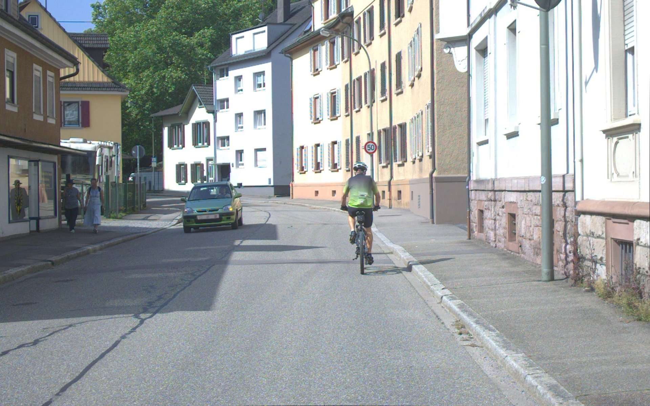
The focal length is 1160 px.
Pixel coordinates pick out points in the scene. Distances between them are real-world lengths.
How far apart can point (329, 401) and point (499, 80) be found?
14.6 metres

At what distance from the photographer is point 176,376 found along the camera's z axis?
29.3ft

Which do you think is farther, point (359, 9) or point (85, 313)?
point (359, 9)

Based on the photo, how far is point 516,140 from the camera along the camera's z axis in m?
20.1

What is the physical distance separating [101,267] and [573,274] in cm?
967

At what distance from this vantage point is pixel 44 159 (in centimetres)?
3319

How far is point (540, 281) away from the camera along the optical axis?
48.8ft

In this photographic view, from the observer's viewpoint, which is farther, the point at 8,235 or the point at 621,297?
the point at 8,235

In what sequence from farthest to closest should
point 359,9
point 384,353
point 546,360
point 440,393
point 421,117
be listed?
point 359,9
point 421,117
point 384,353
point 546,360
point 440,393

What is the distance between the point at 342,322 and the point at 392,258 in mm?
9091

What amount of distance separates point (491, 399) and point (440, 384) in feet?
2.26

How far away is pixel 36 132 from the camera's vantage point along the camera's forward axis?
104 ft

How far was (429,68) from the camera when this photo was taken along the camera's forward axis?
40265 mm

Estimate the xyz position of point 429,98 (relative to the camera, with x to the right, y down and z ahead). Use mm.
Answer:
(3692, -3468, 40315)

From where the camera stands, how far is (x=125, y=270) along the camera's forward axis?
20009mm

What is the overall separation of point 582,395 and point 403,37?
41239 mm

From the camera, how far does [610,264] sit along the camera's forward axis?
12.9 meters

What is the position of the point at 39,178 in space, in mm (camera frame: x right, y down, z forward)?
(-8080, -566, 33095)

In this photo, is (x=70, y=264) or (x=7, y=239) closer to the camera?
(x=70, y=264)

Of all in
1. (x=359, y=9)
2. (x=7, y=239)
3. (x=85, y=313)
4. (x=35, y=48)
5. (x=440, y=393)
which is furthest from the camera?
(x=359, y=9)

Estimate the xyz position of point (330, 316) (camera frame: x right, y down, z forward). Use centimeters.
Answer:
(8, 129, 1272)

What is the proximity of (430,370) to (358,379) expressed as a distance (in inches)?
30.1

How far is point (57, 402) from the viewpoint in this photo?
26.0ft
